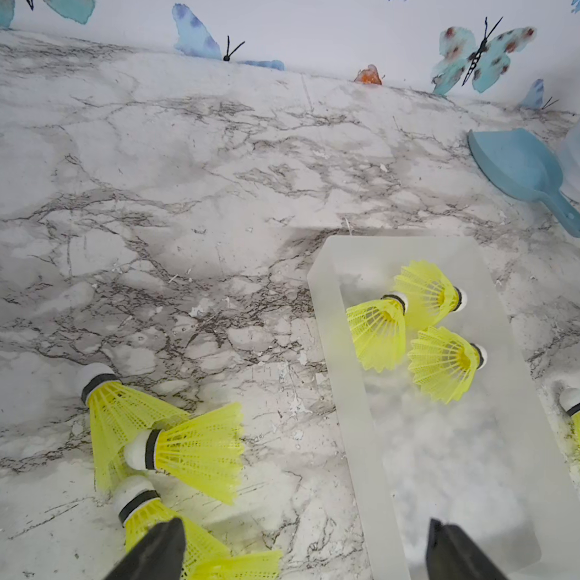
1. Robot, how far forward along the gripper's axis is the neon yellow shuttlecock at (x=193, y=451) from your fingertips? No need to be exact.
12 cm
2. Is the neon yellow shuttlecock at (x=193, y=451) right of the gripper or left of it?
Left
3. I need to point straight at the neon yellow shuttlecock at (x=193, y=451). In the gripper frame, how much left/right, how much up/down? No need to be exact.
7 cm left, 9 cm down
